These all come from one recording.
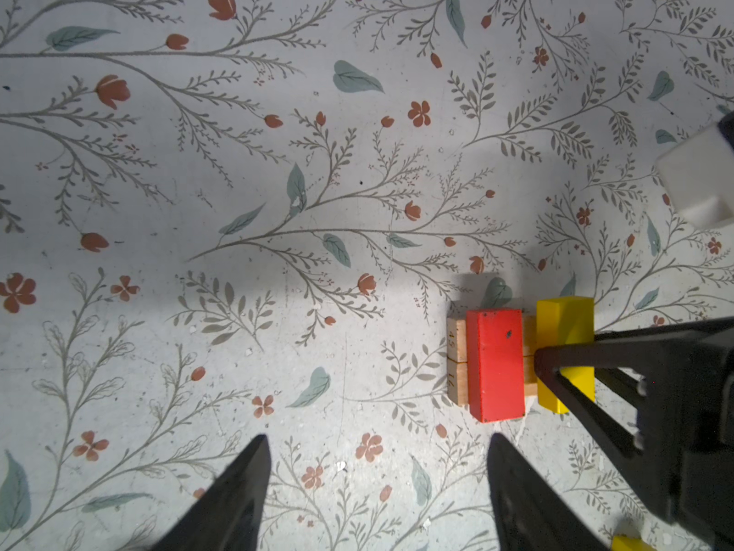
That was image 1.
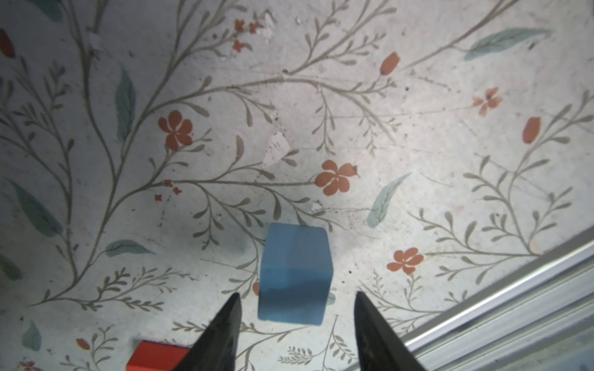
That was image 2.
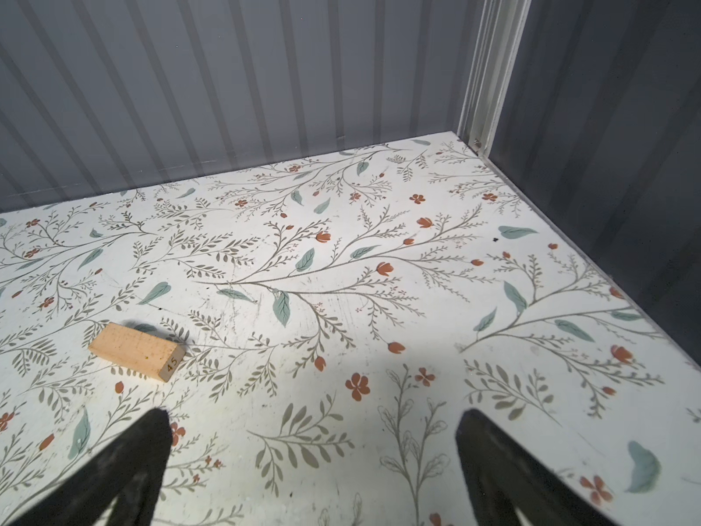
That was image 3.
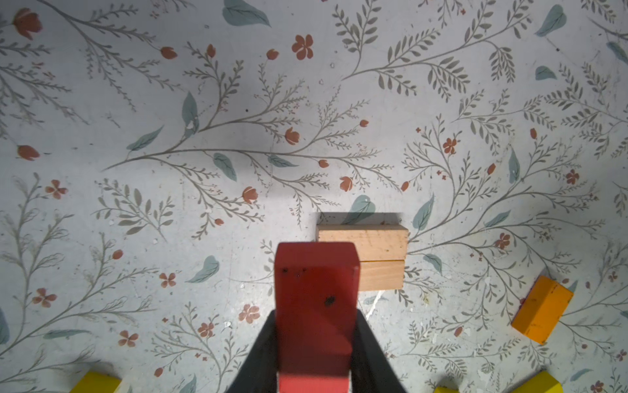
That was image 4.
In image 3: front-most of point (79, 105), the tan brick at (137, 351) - the tan brick at (137, 351)
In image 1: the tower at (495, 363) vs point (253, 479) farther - the tower at (495, 363)
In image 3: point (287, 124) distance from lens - 0.422 metres
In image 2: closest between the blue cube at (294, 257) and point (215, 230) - the blue cube at (294, 257)
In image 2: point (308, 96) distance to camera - 0.087 metres
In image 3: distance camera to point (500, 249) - 0.287 metres
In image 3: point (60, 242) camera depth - 0.323 metres
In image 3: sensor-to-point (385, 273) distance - 0.274 metres
